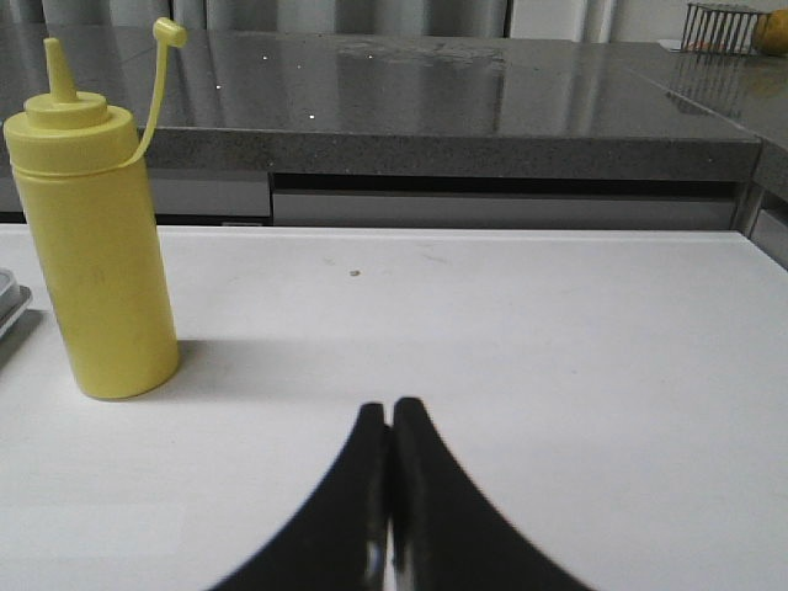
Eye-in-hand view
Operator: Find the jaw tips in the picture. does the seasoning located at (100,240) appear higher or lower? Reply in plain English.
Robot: The seasoning located at (100,240) is higher in the picture.
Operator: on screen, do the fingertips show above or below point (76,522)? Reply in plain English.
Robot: The fingertips appear above point (76,522) in the photo.
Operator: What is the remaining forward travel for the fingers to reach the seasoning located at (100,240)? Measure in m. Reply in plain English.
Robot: 0.206 m.
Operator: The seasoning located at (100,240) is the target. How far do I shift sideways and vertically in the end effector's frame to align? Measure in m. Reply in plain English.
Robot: Aligning the claw with the seasoning located at (100,240) in the gripper frame takes 0.155 m to the left and 0.021 m down.
